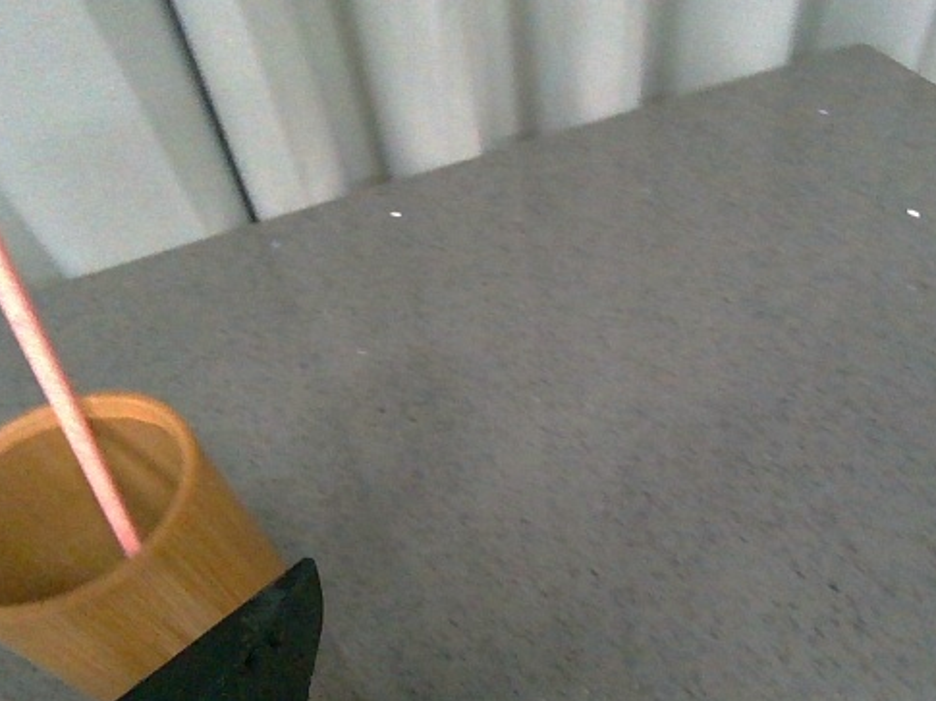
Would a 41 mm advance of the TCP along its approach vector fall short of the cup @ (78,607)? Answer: Yes.
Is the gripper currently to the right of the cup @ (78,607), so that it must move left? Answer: Yes.
